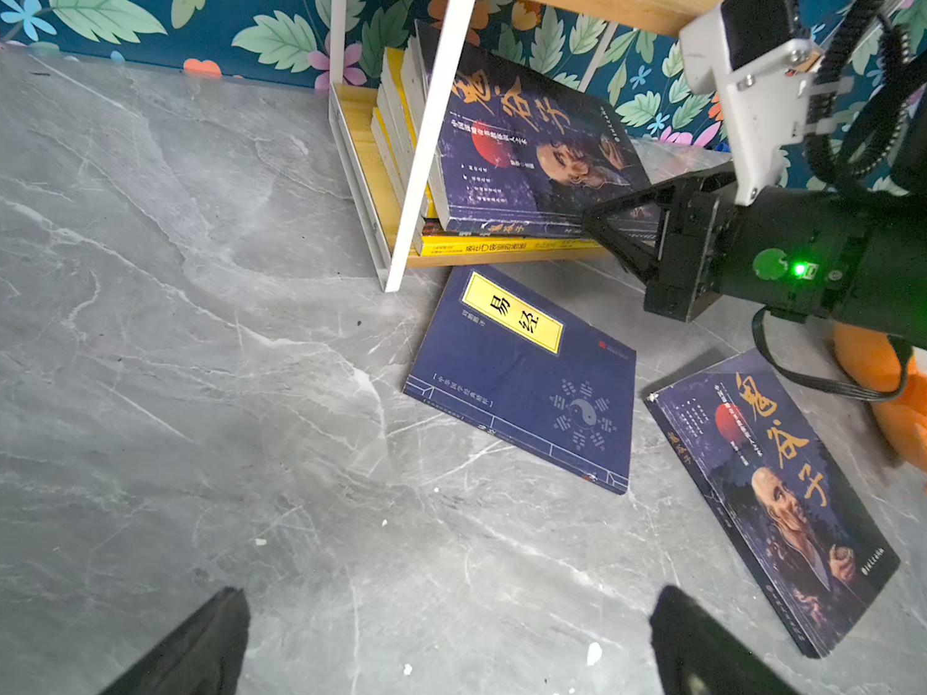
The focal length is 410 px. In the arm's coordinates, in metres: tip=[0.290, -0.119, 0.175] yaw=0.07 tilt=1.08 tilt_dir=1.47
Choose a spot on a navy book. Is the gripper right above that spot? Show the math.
Navy book: pixel (515, 366)
Where the gripper would land: (356, 648)
Error right in the picture ≈ 0.103 m
Error up in the picture ≈ 0.182 m
Picture right, in the arm's axes = (cos(yaw), sin(yaw)) = (cos(0.07), sin(0.07)) = (0.998, 0.070)
Picture up, in the arm's axes = (-sin(yaw), cos(yaw)) = (-0.070, 0.998)
Move = error right × picture right + error up × picture up = 0.103 × (0.998, 0.070) + 0.182 × (-0.070, 0.998) = (0.090, 0.189) m
New position = tip + move = (0.290, -0.119) + (0.090, 0.189) = (0.380, 0.070) m
Length of the move = √(0.090² + 0.189²) = 0.209 m
Lined up (within 0.02 m)? 0.209 ≥ 0.02, so no
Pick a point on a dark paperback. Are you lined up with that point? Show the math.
Dark paperback: pixel (807, 538)
Where the gripper would land: (356, 648)
Error right in the picture ≈ 0.361 m
Error up in the picture ≈ 0.073 m
Picture right, in the arm's axes = (cos(yaw), sin(yaw)) = (cos(0.07), sin(0.07)) = (0.998, 0.070)
Picture up, in the arm's axes = (-sin(yaw), cos(yaw)) = (-0.070, 0.998)
Move = error right × picture right + error up × picture up = 0.361 × (0.998, 0.070) + 0.073 × (-0.070, 0.998) = (0.355, 0.098) m
New position = tip + move = (0.290, -0.119) + (0.355, 0.098) = (0.645, -0.021) m
Length of the move = √(0.355² + 0.098²) = 0.368 m
Lined up (within 0.02 m)? 0.368 ≥ 0.02, so no
